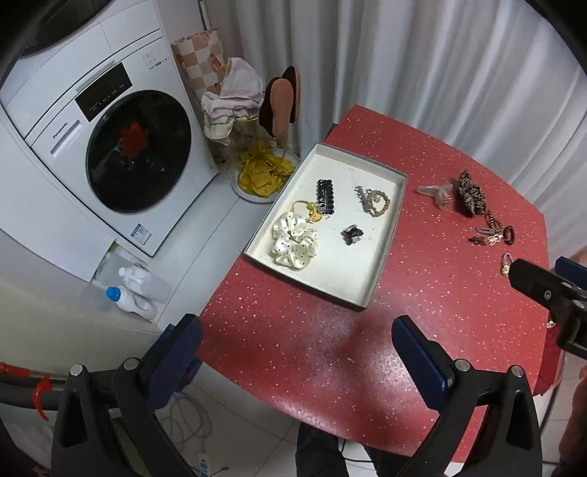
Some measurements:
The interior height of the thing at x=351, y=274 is 2 cm.
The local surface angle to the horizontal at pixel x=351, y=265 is 1 deg.
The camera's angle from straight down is 27 deg.
